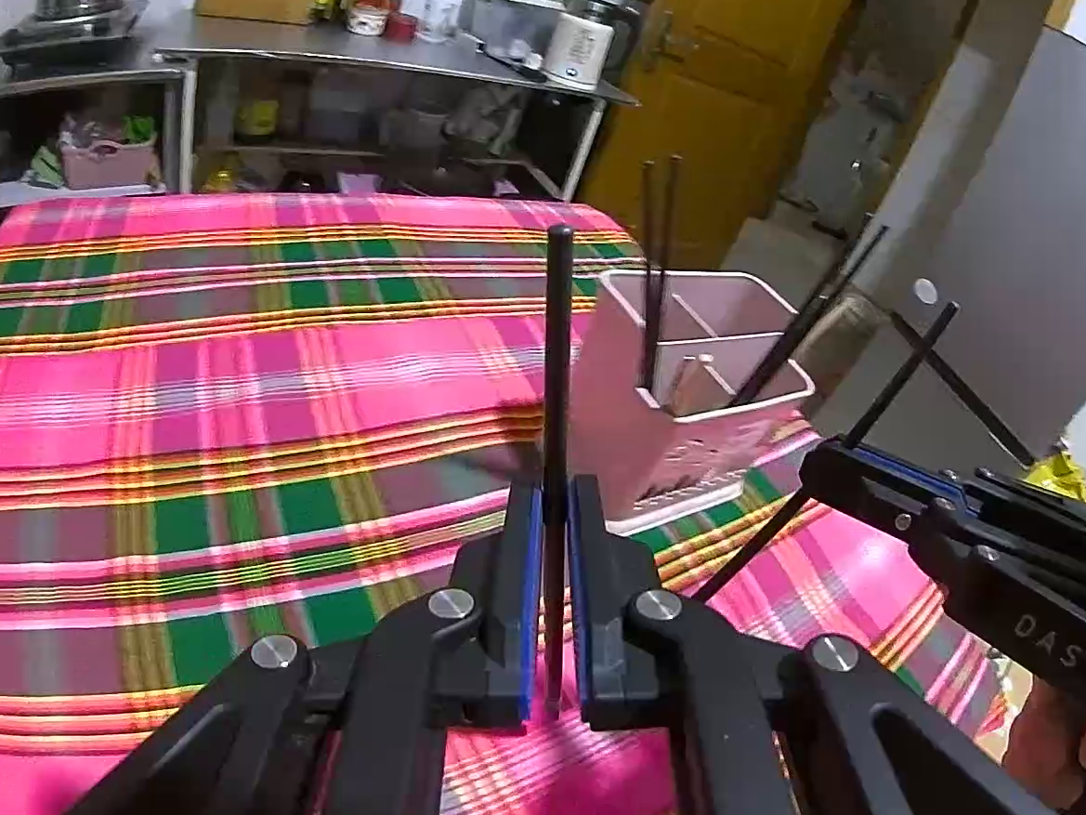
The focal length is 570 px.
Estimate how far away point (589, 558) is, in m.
0.090
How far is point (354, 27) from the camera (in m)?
1.252
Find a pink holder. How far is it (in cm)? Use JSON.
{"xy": [655, 458], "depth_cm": 31.9}
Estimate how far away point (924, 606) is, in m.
0.380
